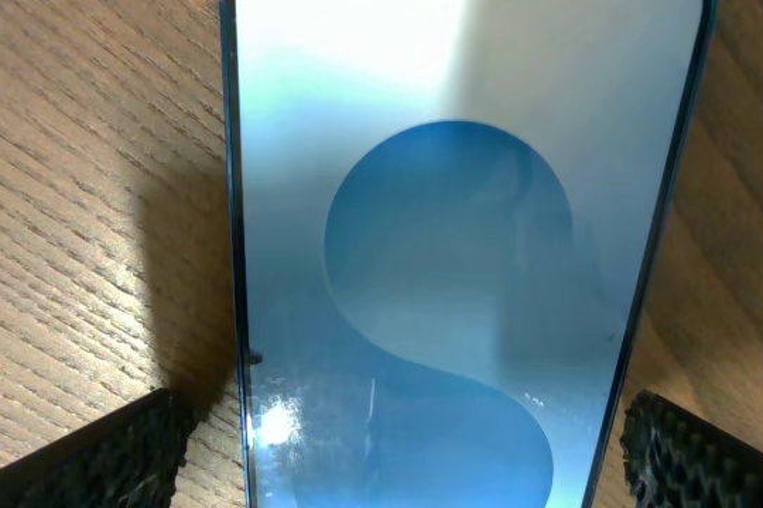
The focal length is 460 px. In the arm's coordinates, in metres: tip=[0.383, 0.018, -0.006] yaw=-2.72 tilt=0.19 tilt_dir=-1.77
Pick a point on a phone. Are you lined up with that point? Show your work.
Phone: at (457, 127)
Going straight down, the gripper lands at: (403, 411)
Gap right in the image ~ 0.009 m
Gap up in the image ~ 0.059 m
Image right, in the arm's axes = (cos(yaw), sin(yaw)) = (cos(-2.72), sin(-2.72)) = (-0.912, -0.409)
Image up, in the arm's axes = (-sin(yaw), cos(yaw)) = (0.409, -0.912)
Move = gap right * image right + gap up * image up = 0.009 * (-0.912, -0.409) + 0.059 * (0.409, -0.912) = (0.016, -0.057) m
New position = tip + move = (0.383, 0.018) + (0.016, -0.057) = (0.399, -0.039) m
Length of the move = sqrt(0.016**2 + (-0.057)**2) = 0.059 m
Lined up (within 0.02 m)? 0.059 >= 0.02, so no
